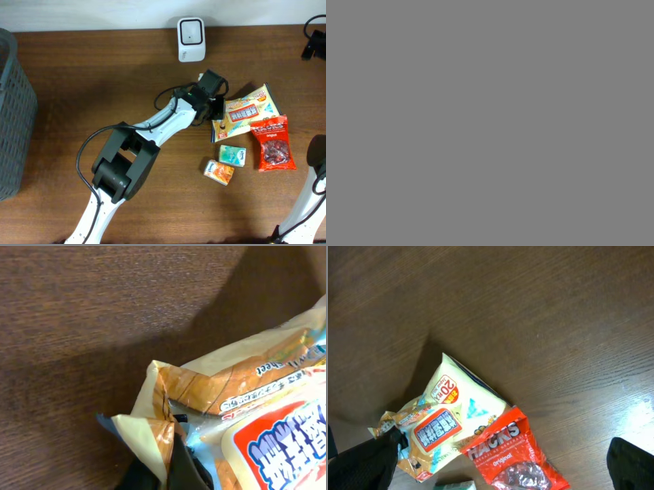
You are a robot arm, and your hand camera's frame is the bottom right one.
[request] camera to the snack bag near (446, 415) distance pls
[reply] It's about 31.8 centimeters away.
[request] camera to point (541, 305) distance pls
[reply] It's about 30.6 centimeters away.
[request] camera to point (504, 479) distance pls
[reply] It's about 31.9 centimeters away.
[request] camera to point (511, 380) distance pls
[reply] It's about 33.0 centimeters away.
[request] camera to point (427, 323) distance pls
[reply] It's about 33.3 centimeters away.
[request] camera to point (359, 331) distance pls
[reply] It's about 35.0 centimeters away.
